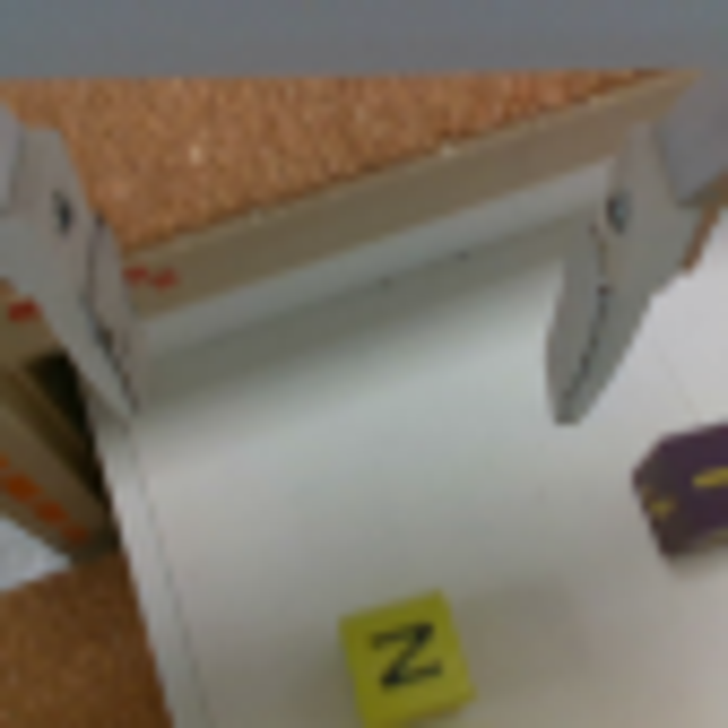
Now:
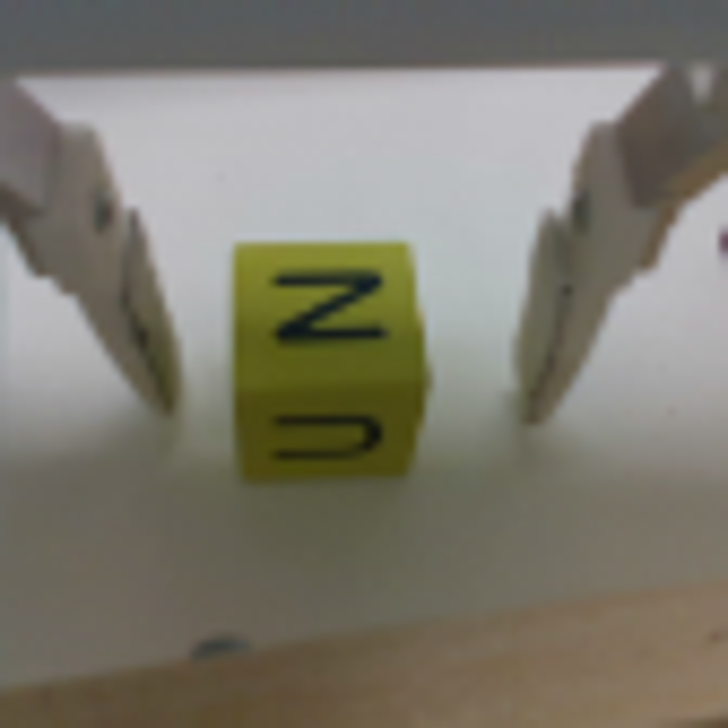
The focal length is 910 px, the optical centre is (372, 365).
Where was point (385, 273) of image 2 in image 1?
[432, 621]
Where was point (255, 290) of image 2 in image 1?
[362, 652]
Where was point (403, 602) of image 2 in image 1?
out of view
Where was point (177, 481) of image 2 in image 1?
out of view
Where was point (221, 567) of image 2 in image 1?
out of view
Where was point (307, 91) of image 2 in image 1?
[334, 402]
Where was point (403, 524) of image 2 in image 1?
out of view
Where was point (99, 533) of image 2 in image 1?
out of view
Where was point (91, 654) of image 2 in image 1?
out of view
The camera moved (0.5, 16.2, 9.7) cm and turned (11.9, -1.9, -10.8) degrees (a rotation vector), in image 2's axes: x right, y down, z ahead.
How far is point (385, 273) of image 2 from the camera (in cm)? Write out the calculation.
Same point in image 1: (432, 621)
Lens distortion: small
Corrected for the turn = (432, 621) rotated by (-11.9, 1.9, 10.8) degrees = (397, 851)
Disparity in y = 851 − 273 = 578 px
Pixels from centre = 851 − 365 = 486 px
Depth = (focal length × move down − pixels from centre × move ahead) / disparity = (910 × 16.2 − 486 × 9.7) / 578 = (14742 − 4714.2) / 578 = 10027.8 / 578 = 17.3 cm
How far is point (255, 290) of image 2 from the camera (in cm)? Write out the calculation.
Same point in image 1: (362, 652)
Lens distortion: small
Corrected for the turn = (362, 652) rotated by (-11.9, 1.9, 10.8) degrees = (315, 871)
Disparity in y = 871 − 290 = 581 px
Pixels from centre = 871 − 365 = 506 px
Depth = (focal length × move down − pixels from centre × move ahead) / disparity = (910 × 16.2 − 506 × 9.7) / 581 = (14742 − 4908.2) / 581 = 9833.8 / 581 = 16.9 cm
